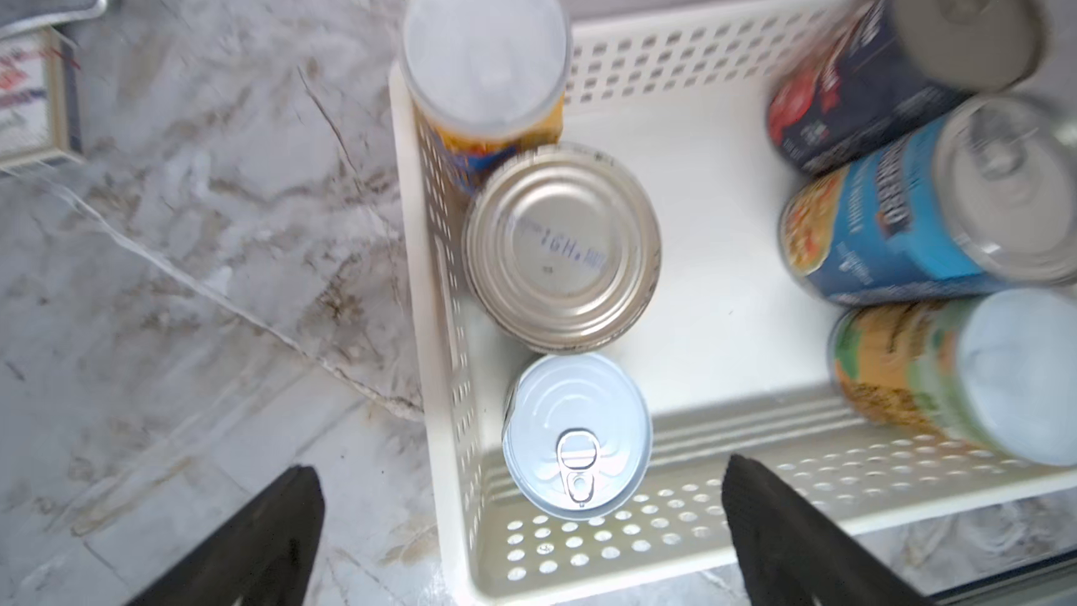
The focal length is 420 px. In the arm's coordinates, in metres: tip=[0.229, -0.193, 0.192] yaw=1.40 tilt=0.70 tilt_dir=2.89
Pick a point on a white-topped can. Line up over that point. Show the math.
White-topped can: pixel (575, 435)
Going straight down, the gripper lands at: (508, 412)
Error right in the picture ≈ 0.033 m
Error up in the picture ≈ -0.010 m
Picture right, in the arm's axes = (cos(yaw), sin(yaw)) = (cos(1.40), sin(1.40)) = (0.170, 0.985)
Picture up, in the arm's axes = (-sin(yaw), cos(yaw)) = (-0.985, 0.170)
Move = error right × picture right + error up × picture up = 0.033 × (0.170, 0.985) + (-0.010) × (-0.985, 0.170) = (0.015, 0.031) m
New position = tip + move = (0.229, -0.193) + (0.015, 0.031) = (0.244, -0.162) m
Length of the move = √(0.015² + 0.031²) = 0.034 m
Already lined up (within 0.02 m)? 0.034 ≥ 0.02, so no
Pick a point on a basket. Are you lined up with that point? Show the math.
Basket: pixel (677, 50)
Going straight down, the gripper lands at: (508, 412)
Error right in the picture ≈ 0.103 m
Error up in the picture ≈ 0.192 m
Picture right, in the arm's axes = (cos(yaw), sin(yaw)) = (cos(1.40), sin(1.40)) = (0.170, 0.985)
Picture up, in the arm's axes = (-sin(yaw), cos(yaw)) = (-0.985, 0.170)
Move = error right × picture right + error up × picture up = 0.103 × (0.170, 0.985) + 0.192 × (-0.985, 0.170) = (-0.172, 0.134) m
New position = tip + move = (0.229, -0.193) + (-0.172, 0.134) = (0.057, -0.059) m
Length of the move = √((-0.172)² + 0.134²) = 0.218 m
Lined up (within 0.02 m)? 0.218 ≥ 0.02, so no
